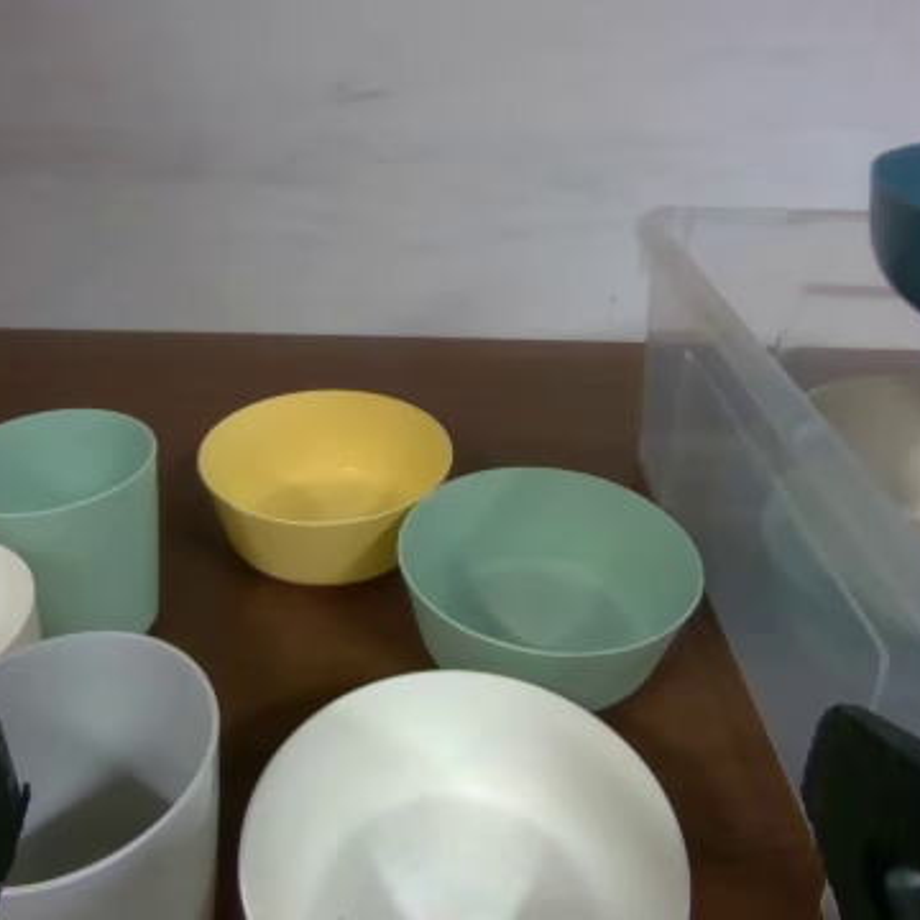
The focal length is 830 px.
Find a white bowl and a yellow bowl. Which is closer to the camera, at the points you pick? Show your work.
White bowl: at (456, 803), depth ≈ 27.4 cm
Yellow bowl: at (325, 458), depth ≈ 44.7 cm
Depths: 27.4 < 44.7
Closer to the camera: white bowl
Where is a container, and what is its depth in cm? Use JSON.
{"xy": [854, 622], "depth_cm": 23.5}
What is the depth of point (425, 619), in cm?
31.3
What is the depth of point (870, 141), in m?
0.549
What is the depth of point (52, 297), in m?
0.619
